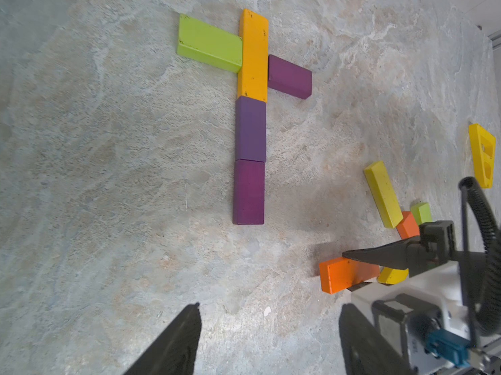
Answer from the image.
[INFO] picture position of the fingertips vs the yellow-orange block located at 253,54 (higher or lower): lower
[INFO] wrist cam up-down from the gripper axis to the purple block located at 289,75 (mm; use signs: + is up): +75
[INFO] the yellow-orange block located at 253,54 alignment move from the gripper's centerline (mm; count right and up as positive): [-19, +95]
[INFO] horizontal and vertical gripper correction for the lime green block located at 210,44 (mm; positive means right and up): [-58, +102]
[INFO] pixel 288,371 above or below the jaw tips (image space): below
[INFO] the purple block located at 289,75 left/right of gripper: right
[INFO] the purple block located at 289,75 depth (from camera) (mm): 252
